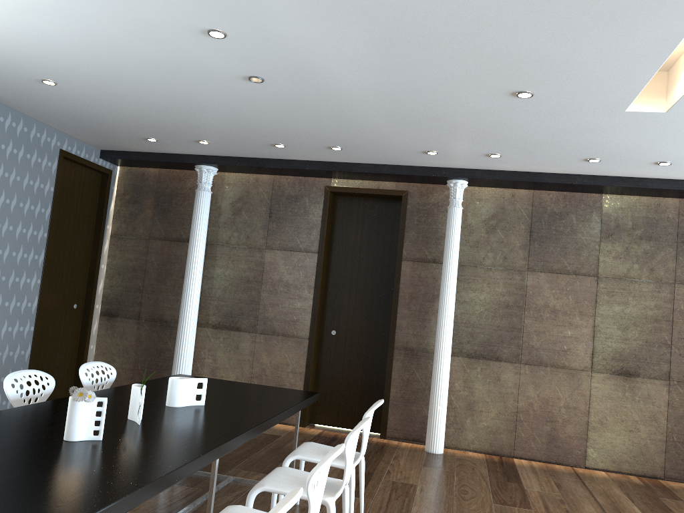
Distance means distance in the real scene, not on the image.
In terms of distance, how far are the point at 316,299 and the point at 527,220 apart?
2.52 m

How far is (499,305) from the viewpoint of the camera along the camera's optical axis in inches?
255

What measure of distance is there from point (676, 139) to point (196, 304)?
16.7ft

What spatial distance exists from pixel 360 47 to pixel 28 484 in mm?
2847

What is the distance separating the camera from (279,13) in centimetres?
328

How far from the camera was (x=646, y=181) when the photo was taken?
232 inches

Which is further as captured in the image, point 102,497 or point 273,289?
point 273,289

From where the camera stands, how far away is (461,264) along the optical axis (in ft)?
21.7

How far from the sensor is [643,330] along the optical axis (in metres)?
6.17

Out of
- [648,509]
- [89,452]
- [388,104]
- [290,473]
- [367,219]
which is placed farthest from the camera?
[367,219]

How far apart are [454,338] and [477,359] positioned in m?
0.33

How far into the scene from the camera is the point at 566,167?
584 centimetres

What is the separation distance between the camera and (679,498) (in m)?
5.37

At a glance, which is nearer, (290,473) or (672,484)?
(290,473)

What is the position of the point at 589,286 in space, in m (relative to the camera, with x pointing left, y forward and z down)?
(-2.64, 6.32, 0.32)

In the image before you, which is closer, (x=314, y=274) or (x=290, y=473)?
(x=290, y=473)

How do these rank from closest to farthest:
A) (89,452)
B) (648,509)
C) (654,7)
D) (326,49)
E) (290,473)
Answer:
(89,452) → (654,7) → (290,473) → (326,49) → (648,509)

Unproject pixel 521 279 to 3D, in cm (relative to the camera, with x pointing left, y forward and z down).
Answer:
(-196, 646, 25)

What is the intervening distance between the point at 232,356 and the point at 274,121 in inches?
119

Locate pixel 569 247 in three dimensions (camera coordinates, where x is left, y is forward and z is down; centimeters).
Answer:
(-246, 640, -10)

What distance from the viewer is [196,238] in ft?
22.7

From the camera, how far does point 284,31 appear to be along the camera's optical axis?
3.48m

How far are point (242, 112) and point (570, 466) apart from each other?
4.85 meters
